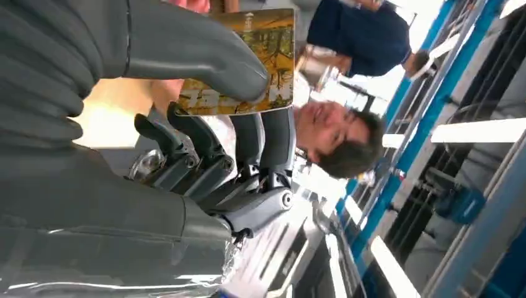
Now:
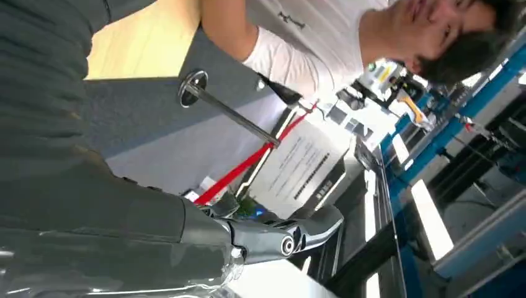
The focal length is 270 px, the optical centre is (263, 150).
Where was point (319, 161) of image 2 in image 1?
[280, 233]
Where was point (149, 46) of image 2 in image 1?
[109, 117]
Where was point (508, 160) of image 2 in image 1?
[440, 203]
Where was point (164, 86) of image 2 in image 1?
[115, 167]
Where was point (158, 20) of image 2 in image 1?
[118, 96]
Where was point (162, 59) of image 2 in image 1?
[120, 129]
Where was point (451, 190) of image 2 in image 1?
[406, 242]
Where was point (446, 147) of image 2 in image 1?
[392, 202]
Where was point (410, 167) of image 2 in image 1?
[365, 227]
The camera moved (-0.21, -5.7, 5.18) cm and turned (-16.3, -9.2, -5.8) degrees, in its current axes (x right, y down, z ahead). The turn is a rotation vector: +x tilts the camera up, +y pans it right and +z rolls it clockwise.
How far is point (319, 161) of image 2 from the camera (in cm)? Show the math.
Same point in image 1: (280, 233)
Lens distortion: small
With the camera's turn undone = (280, 233) rotated by (16.3, 9.2, 5.8) degrees = (318, 158)
Parallax in y = 158 - 161 = -3 px, too small to triangulate
Estimated depth ≈ 566.2 cm
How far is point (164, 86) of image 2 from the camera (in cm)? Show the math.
Same point in image 1: (115, 167)
Lens distortion: small
With the camera's turn undone = (115, 167) rotated by (16.3, 9.2, 5.8) degrees = (167, 78)
Parallax in y = 78 - 86 = -8 px, too small to triangulate
Estimated depth ≈ 174.4 cm
